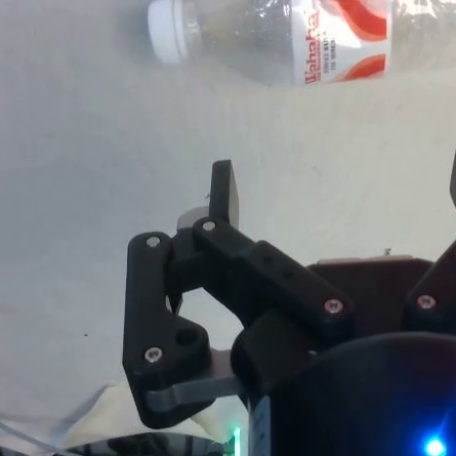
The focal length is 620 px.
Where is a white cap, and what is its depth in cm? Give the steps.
Location: (169, 50)
Opposite edges: (150, 33), (185, 30)
Size in the image = √((185 − 150)² + (33 − 30)²) = 35 px
Actual size ≈ 1.8 cm
Distance = focal length × actual size / size in the image = 620 × 1.8 / 35 = 31.9 cm
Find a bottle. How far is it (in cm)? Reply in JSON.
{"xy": [279, 41], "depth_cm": 31.1}
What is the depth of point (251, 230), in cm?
48.8
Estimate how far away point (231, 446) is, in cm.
65.2
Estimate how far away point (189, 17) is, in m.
0.320
